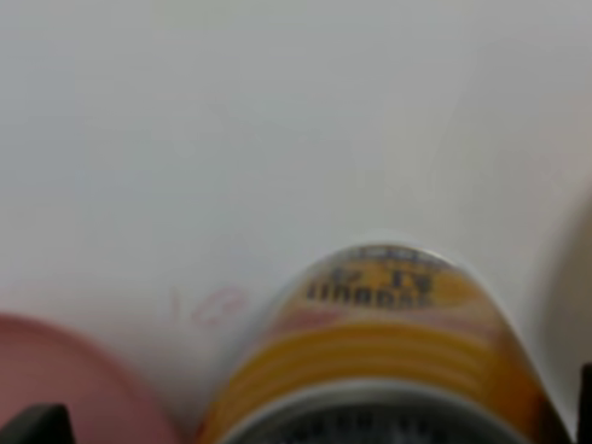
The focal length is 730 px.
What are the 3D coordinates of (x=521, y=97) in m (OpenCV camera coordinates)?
(0.054, -0.030, 0.177)

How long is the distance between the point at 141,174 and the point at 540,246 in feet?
0.34

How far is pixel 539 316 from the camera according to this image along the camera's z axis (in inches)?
7.24

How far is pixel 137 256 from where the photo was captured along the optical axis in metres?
0.20

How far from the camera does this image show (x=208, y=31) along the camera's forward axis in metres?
0.19

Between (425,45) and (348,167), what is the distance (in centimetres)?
3.5

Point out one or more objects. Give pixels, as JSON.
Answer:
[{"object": "can", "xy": [373, 350]}]

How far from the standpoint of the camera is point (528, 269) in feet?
0.60

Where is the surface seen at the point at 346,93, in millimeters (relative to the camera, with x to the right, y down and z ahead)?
(13, -32, 185)

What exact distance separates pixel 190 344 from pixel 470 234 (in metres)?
0.08

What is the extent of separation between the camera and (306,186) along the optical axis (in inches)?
7.51

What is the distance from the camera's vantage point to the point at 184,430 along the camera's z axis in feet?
0.68

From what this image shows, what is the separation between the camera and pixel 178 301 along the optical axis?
0.664 ft

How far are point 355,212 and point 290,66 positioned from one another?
41 mm

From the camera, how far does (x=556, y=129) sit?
0.580 ft
